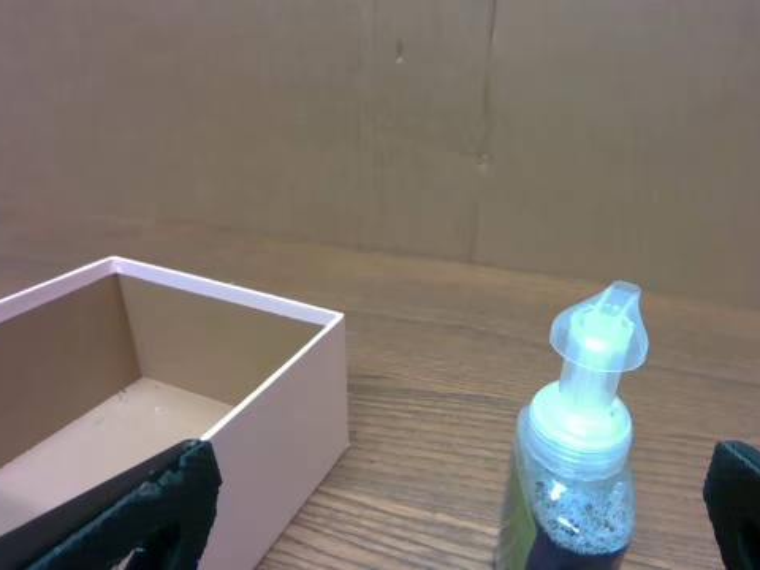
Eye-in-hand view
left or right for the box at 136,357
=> left
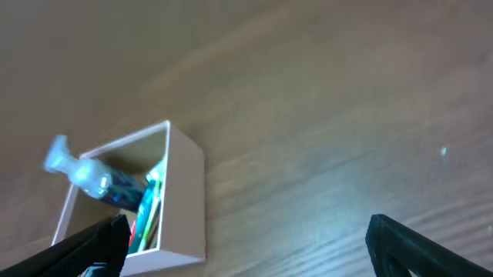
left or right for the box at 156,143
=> left
